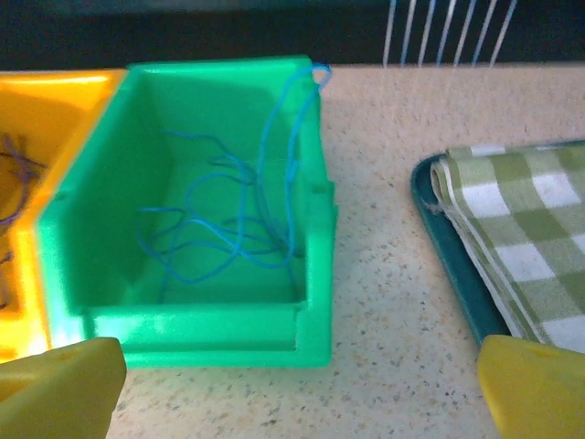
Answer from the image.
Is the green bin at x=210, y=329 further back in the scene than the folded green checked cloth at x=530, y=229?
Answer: no
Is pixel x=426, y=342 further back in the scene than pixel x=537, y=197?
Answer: no
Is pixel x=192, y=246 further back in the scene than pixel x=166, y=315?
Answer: yes
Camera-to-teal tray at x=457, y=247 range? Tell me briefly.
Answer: I'd say 216 mm.
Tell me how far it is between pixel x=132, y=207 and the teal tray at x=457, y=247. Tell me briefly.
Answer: Estimated: 196 mm.
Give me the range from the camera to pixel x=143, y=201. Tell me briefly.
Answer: Looks like 226 mm.
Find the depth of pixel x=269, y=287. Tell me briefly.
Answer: It's 211 mm away.
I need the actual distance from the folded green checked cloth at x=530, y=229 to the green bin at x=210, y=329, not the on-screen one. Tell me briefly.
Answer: About 199 mm, straight-line.
